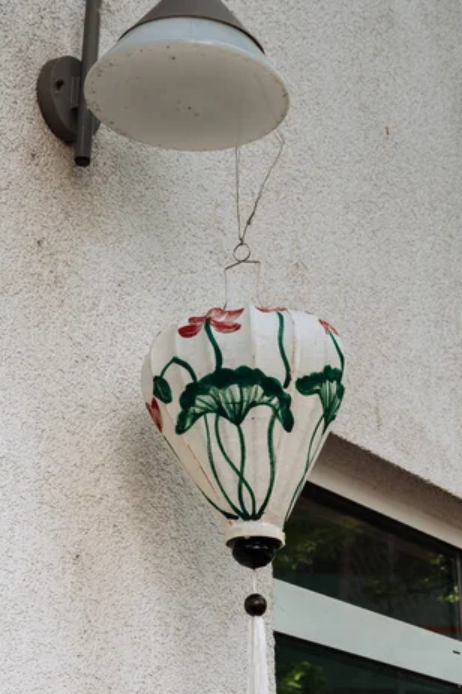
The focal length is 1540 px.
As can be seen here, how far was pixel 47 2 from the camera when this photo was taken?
3249mm

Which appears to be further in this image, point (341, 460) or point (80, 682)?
point (341, 460)

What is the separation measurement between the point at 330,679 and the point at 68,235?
148 centimetres

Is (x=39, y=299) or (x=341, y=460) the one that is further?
(x=341, y=460)

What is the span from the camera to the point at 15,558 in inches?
111

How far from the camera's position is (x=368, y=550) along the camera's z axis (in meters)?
4.35

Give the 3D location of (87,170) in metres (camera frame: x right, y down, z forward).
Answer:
(-0.30, -0.37, 3.26)

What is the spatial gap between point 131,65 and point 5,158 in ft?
1.10

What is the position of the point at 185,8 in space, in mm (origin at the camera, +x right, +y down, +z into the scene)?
(-86, -633, 2894)

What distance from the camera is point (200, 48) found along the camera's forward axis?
2.85m

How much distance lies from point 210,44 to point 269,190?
41.6 inches

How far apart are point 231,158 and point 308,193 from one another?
0.36 metres

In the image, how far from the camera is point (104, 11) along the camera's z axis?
11.3ft

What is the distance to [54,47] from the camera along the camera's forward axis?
324cm

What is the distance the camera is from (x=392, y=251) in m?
4.37

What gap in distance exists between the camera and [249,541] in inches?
117

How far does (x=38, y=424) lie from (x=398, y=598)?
179cm

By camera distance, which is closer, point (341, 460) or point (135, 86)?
point (135, 86)

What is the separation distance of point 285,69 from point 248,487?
1536 mm

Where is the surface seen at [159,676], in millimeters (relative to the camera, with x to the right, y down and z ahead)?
(-143, 660, 3083)

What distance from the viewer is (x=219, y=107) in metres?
3.07
